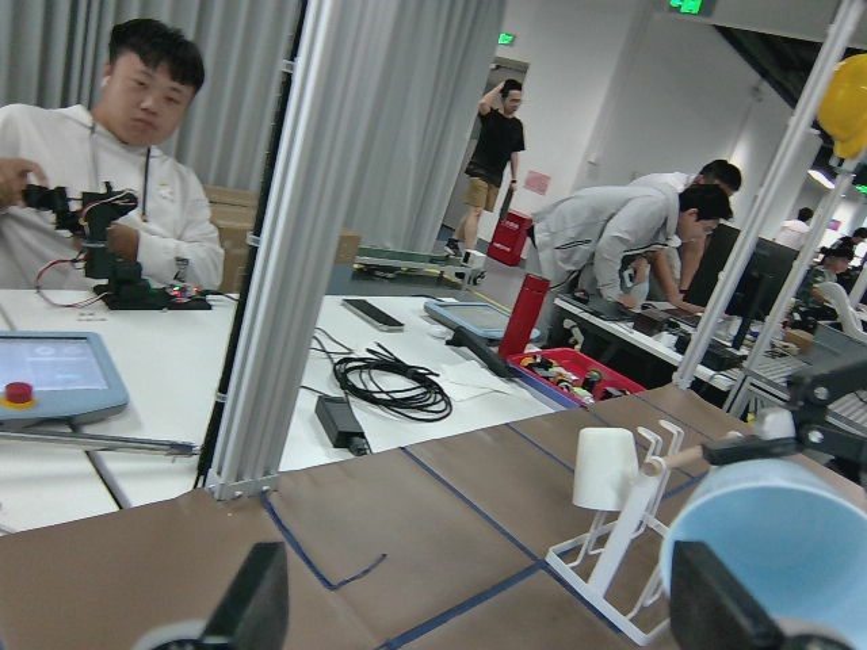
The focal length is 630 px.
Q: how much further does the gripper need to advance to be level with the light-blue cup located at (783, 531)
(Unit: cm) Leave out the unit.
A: 17.4
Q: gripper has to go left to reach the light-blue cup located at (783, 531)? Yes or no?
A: No
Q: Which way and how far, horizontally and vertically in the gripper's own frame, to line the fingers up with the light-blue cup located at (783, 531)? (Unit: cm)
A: 17.7 right, 7.3 down
